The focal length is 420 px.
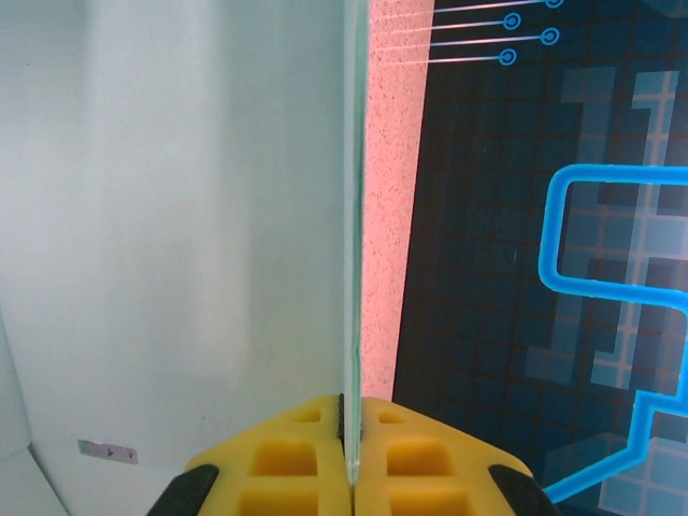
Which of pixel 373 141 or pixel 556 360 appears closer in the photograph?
pixel 373 141

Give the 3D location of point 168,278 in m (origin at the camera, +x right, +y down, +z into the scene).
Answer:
(-0.073, 0.007, 0.173)

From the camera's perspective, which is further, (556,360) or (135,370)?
(556,360)

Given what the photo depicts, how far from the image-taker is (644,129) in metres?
0.408

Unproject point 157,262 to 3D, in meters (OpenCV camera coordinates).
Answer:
(-0.077, 0.000, 0.171)

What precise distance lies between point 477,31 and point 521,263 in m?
0.259

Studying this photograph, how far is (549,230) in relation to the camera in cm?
44.2

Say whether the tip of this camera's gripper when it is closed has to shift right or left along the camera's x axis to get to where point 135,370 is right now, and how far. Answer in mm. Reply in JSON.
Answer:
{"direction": "left", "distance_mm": 91}

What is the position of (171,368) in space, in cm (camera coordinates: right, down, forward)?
(-7.5, 4.5, 18.0)

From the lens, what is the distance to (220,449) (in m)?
0.067

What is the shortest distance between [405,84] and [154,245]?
32.7cm

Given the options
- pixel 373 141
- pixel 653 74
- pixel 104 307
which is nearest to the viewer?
pixel 104 307

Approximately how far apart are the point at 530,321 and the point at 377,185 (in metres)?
0.231

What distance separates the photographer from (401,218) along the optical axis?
454mm

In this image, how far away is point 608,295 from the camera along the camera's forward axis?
0.424m

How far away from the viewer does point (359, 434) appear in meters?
0.071

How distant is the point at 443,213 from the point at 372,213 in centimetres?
14.1

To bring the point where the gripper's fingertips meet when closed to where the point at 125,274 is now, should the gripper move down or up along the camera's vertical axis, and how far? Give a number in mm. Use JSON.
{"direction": "up", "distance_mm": 30}

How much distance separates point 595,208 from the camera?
16.78 inches

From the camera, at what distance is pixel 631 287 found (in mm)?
417

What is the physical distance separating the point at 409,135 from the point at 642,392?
1.153ft

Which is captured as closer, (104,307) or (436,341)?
(104,307)

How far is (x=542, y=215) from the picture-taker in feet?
1.459

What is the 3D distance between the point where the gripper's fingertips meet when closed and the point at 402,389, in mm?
439

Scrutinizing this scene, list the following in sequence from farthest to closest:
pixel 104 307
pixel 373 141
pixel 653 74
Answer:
1. pixel 653 74
2. pixel 373 141
3. pixel 104 307

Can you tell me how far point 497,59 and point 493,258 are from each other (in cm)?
21.6

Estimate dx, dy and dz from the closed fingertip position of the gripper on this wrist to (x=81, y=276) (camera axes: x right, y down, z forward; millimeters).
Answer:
(-111, -29, 79)
